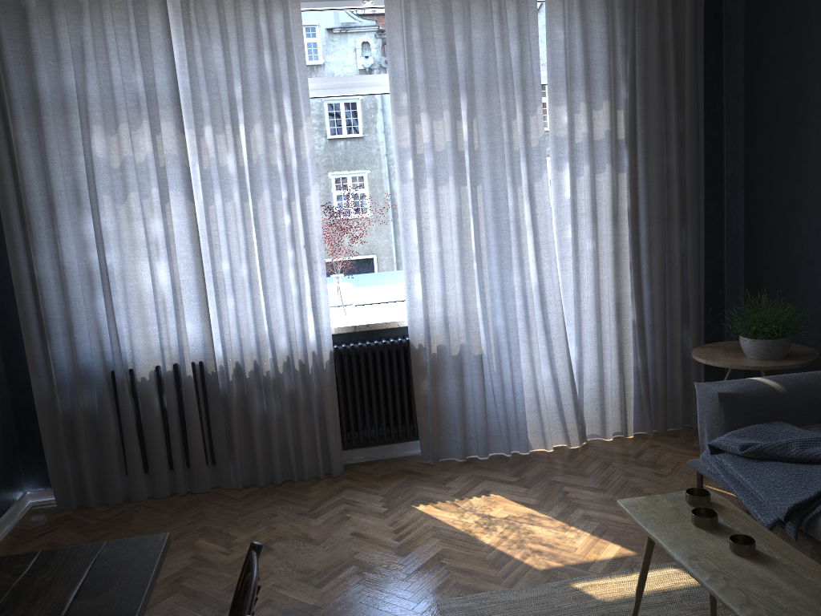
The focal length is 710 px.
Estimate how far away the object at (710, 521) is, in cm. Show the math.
Edge pixels: (685, 489), (749, 556)
Physical size ≈ 26.2 cm
Apparent size = √((749 - 685)² + (556 - 489)²) = 93 px
Distance from the camera = focal length × physical size / apparent size = 710 × 26.2 / 93 = 200.0 cm
